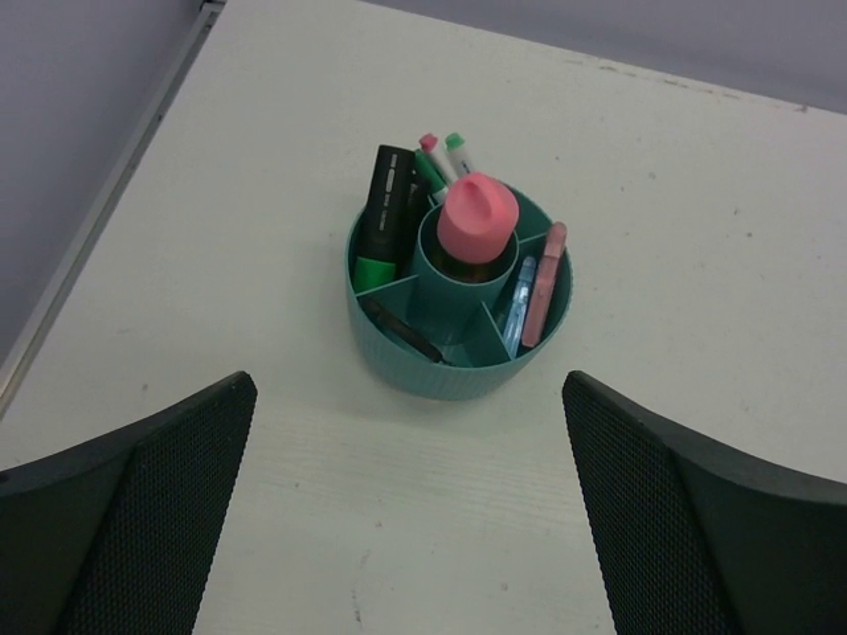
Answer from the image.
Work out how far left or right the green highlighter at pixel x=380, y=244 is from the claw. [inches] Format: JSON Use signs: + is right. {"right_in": -0.9}
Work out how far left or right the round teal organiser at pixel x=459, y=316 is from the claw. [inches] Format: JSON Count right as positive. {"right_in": 1.1}
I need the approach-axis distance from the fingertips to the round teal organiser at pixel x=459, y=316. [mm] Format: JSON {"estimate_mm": 143}
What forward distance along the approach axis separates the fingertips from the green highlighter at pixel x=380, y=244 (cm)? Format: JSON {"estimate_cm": 17.7}
